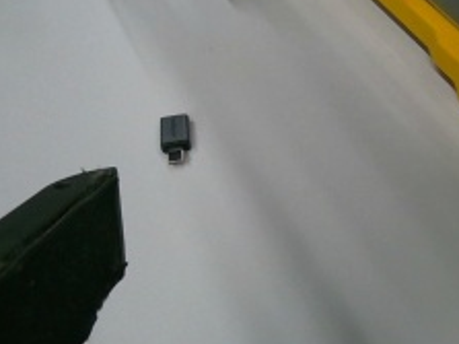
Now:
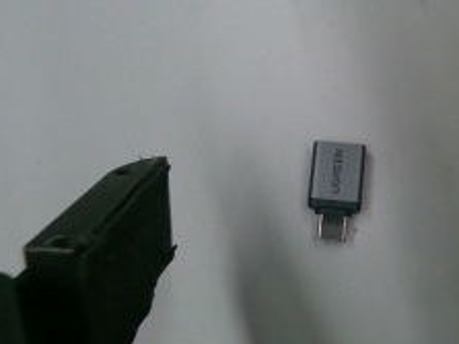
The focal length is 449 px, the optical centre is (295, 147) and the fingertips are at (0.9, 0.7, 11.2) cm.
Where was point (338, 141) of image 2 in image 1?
[172, 115]
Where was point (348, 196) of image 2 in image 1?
[181, 138]
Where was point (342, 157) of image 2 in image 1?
[175, 122]
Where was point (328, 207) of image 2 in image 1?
[171, 146]
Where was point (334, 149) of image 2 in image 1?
[171, 119]
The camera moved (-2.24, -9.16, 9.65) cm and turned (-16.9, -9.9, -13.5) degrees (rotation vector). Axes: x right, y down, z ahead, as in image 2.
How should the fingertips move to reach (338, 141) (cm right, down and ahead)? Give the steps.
In image 1: (172, 115)
Lens distortion: small
Corrected for the turn = (172, 115) rotated by (16.9, 9.9, 13.5) degrees = (274, -42)
Disparity in y = -42 - 141 = -183 px
Pixels from centre = -42 - 147 = -189 px
Depth = (focal length * move down - pixels from centre * move ahead) / disparity = (449 * (-9.16) - (-189) * 9.65) / (-183) = (-4112.84 - (-1823.85)) / (-183) = -2288.99 / (-183) = 12.5 cm
Right of the camera = (x - centre x) * depth / focal length = (338 - 295) * 12.5 / 449 = 1.2 cm
Down from the camera = (y - centre y) * depth / focal length = (141 - 147) * 12.5 / 449 = -0.2 cm
Offset = (right, down, depth) - fingertips = (1.2, -0.2, 12.5) - (0.9, 0.7, 11.2) = (0.3, -0.9, 1.3) cm
Between the fingers? maybe
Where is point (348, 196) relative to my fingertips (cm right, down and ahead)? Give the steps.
In image 1: (181, 138)
Lens distortion: small
Corrected for the turn = (181, 138) rotated by (16.9, 9.9, 13.5) degrees = (278, -15)
Disparity in y = -15 - 196 = -211 px
Pixels from centre = -15 - 147 = -162 px
Depth = (focal length * move down - pixels from centre * move ahead) / disparity = (449 * (-9.16) - (-162) * 9.65) / (-211) = (-4112.84 - (-1563.3)) / (-211) = -2549.54 / (-211) = 12.1 cm
Right of the camera = (x - centre x) * depth / focal length = (348 - 295) * 12.1 / 449 = 1.4 cm
Down from the camera = (y - centre y) * depth / focal length = (196 - 147) * 12.1 / 449 = 1.3 cm
Offset = (right, down, depth) - fingertips = (1.4, 1.3, 12.1) - (0.9, 0.7, 11.2) = (0.5, 0.6, 0.9) cm
Between the fingers? maybe
